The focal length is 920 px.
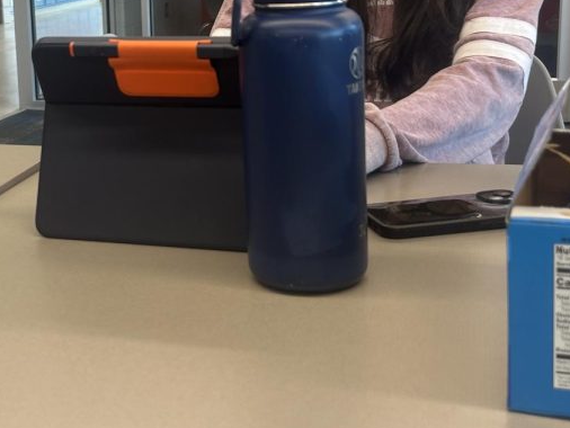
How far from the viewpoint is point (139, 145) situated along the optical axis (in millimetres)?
855

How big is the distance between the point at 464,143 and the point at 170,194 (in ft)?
1.71

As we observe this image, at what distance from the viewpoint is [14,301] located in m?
0.74

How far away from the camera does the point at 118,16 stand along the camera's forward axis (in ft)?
18.1

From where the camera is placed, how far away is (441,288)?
770 mm

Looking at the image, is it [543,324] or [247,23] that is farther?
[247,23]

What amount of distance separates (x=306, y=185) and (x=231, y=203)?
0.52 feet

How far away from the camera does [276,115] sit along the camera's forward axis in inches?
26.7

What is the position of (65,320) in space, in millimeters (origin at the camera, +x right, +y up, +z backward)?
(-169, -82, -712)

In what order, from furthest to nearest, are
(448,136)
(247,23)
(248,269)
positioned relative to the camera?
1. (448,136)
2. (248,269)
3. (247,23)

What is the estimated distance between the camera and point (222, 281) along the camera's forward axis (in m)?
0.78

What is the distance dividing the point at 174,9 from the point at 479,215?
4.70 meters

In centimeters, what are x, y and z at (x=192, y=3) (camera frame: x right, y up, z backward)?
(-54, 123, -532)

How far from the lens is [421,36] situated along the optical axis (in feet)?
4.66

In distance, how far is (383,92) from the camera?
1495mm

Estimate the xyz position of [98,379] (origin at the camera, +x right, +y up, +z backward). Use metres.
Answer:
(-0.13, -0.11, -0.62)

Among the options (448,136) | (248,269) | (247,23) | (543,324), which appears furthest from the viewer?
(448,136)

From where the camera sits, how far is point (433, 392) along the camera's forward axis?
612mm

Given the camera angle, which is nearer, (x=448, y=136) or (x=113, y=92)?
(x=113, y=92)

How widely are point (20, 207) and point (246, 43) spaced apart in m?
0.41

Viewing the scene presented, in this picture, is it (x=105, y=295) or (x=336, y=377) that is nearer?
(x=336, y=377)

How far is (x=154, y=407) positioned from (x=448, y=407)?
18 cm

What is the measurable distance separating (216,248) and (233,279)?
7cm
